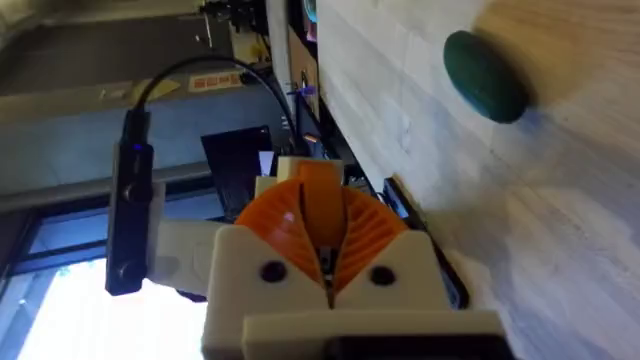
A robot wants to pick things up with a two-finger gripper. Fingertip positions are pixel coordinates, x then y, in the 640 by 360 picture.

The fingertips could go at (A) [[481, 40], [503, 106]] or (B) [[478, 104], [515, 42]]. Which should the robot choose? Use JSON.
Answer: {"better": "B", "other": "too_narrow"}

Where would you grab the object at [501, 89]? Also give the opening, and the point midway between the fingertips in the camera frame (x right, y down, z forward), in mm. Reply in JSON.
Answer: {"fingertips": [[484, 13], [492, 126]], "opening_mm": 78, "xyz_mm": [116, -73, 258]}

